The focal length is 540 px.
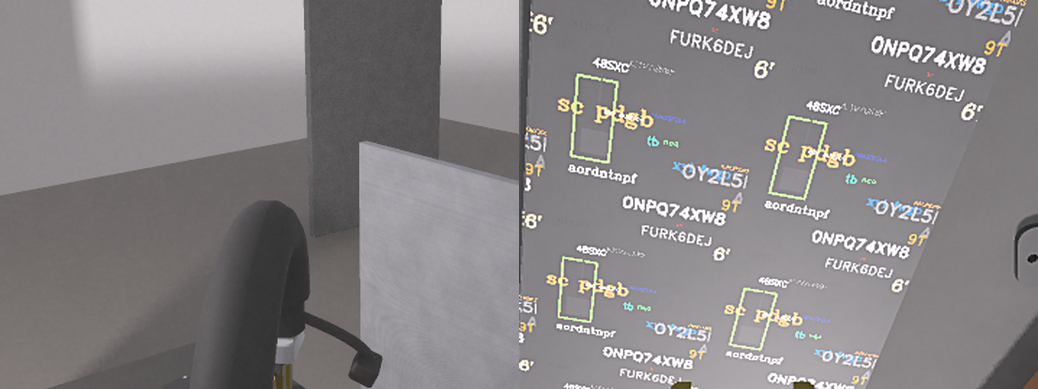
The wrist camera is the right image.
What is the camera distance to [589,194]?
0.604ft

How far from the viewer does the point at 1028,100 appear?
0.20m

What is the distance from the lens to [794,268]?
0.20m

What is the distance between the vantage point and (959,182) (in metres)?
0.21

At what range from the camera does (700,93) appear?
173 millimetres

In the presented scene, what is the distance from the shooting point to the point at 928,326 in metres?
0.24

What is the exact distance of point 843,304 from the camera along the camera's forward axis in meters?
0.21

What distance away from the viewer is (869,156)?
0.19 meters
